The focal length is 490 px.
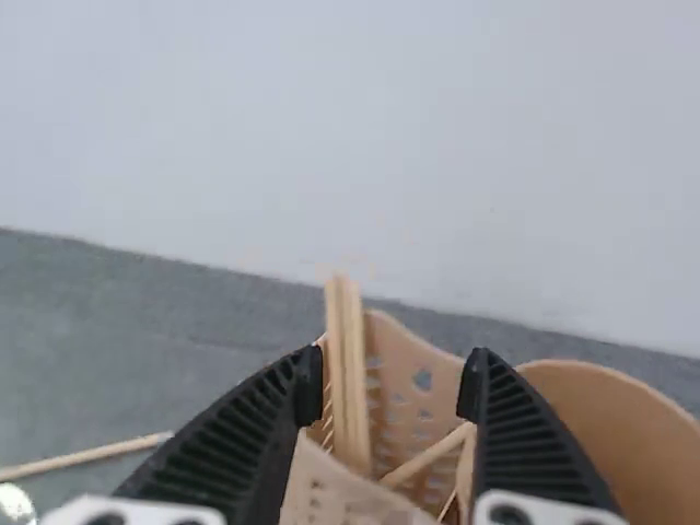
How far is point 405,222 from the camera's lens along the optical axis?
0.44 metres

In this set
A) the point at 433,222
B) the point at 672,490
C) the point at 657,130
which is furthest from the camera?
the point at 433,222

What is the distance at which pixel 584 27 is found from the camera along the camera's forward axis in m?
0.34

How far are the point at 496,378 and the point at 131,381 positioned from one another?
0.33 metres

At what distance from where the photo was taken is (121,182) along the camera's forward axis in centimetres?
45.8

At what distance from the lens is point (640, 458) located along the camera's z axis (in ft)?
0.58

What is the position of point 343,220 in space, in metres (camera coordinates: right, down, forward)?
(-0.015, -0.039, 0.445)

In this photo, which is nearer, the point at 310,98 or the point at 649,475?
the point at 649,475

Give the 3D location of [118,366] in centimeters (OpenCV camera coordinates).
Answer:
(-18.1, 7.8, 37.1)

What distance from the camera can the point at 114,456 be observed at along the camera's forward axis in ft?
1.04

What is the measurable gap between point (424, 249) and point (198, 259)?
0.23m

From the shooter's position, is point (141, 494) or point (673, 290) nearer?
point (141, 494)

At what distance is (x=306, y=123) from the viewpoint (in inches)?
15.68

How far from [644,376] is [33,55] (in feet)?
1.91

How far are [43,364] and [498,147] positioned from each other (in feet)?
1.24

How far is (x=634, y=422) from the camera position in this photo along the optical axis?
6.93 inches

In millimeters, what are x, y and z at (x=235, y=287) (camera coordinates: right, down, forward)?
(-115, 22, 454)

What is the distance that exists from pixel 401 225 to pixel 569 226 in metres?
0.14

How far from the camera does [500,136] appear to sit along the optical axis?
0.38 m

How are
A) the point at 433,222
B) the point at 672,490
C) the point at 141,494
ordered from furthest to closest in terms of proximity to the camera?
the point at 433,222 → the point at 672,490 → the point at 141,494

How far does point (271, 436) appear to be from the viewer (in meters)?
0.09

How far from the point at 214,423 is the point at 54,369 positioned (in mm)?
335

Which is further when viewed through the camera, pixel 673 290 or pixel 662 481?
pixel 673 290
